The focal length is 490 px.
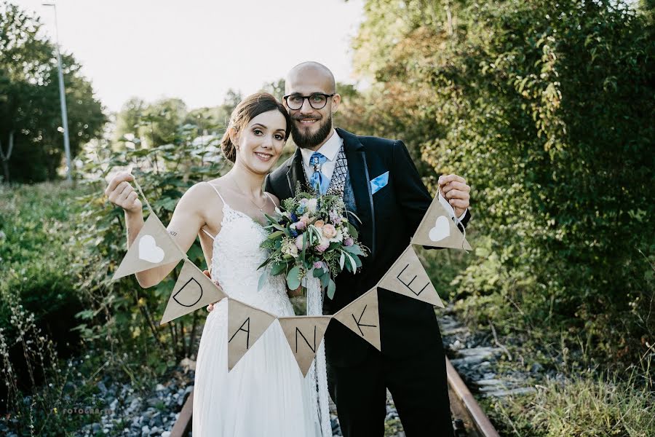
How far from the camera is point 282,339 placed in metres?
2.77

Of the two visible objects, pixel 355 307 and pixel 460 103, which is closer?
pixel 355 307

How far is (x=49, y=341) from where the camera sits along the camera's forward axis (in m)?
4.70

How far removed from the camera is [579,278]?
19.1ft

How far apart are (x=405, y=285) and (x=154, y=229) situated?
134cm

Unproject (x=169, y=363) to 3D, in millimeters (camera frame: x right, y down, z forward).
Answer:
(-1767, 1620, 5520)

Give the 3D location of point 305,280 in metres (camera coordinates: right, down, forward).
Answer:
(-0.13, 0.37, 2.93)

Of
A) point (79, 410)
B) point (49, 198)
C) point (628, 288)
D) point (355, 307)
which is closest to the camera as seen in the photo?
point (355, 307)

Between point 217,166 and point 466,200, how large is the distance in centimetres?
340

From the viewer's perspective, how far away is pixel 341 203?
271 centimetres

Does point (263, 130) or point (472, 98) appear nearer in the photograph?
point (263, 130)

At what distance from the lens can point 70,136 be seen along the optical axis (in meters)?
43.1

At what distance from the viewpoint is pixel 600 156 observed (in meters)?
5.16

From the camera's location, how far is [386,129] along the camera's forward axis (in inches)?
559

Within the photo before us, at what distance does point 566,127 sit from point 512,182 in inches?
45.0

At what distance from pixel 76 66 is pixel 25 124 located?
9899 millimetres

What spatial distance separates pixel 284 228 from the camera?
8.62 feet

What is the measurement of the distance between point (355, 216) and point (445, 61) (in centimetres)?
406

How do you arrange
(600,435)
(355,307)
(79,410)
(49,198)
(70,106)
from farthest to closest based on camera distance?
(70,106), (49,198), (79,410), (600,435), (355,307)

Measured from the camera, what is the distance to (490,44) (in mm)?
5828

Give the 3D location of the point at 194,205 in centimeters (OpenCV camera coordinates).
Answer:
(-74, -7, 273)

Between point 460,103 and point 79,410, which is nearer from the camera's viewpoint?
point 79,410

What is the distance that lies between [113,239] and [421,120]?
9762mm
